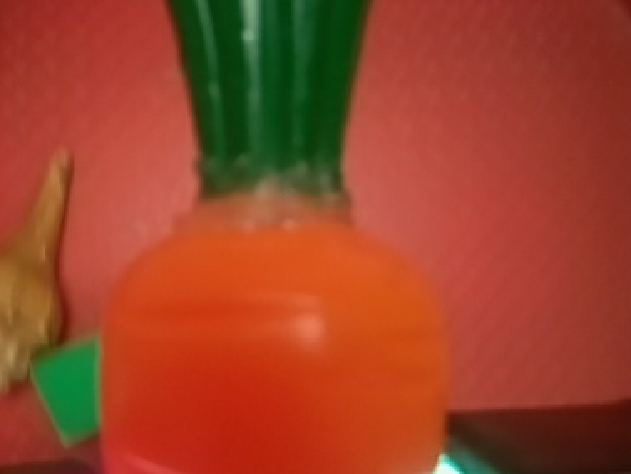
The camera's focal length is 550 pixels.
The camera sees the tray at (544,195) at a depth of 8.8 inches.
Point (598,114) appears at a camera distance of 9.1 inches.
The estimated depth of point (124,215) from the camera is 8.0 inches.
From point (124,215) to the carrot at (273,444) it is 6.3 inches.
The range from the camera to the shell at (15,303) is 6.7 inches.
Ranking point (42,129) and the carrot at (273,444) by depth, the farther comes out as point (42,129).
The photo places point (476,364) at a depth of 8.3 inches.
